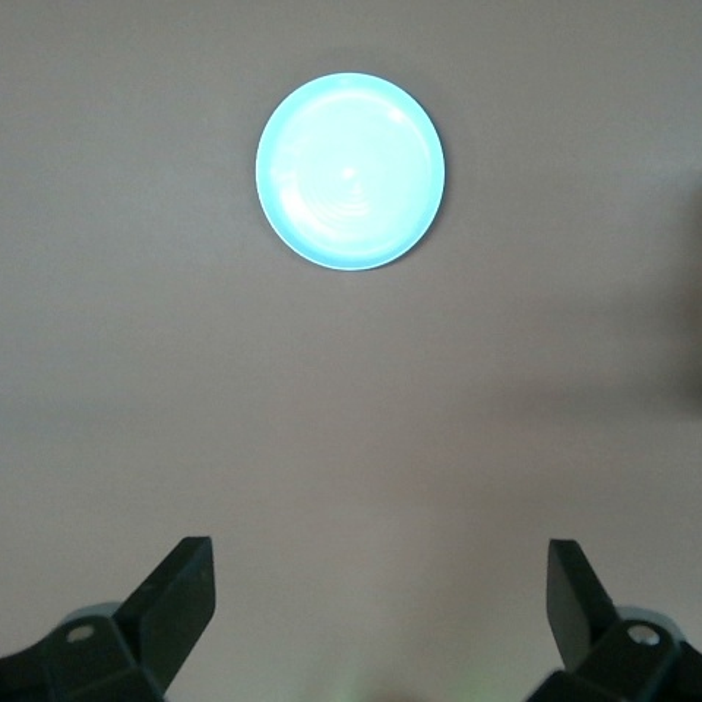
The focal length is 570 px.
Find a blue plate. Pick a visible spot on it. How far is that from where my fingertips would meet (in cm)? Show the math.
Where the fingertips would meet: pixel (380, 571), depth ~ 16.4 cm
Blue plate: pixel (350, 154), depth ~ 55.7 cm
Forward = object depth - fingertip depth = 55.7 - 16.4 = 39.3 cm
Right of the fingertips ~ -5.4 cm
Down from the fingertips ~ -26.2 cm
Distance = sqrt(forward**2 + right**2 + down**2) = sqrt(39.3**2 + (-5.4)**2 + (-26.2)**2) = 47.5 cm
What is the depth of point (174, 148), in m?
0.570
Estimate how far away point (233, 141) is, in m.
0.566
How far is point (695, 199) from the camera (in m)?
0.557
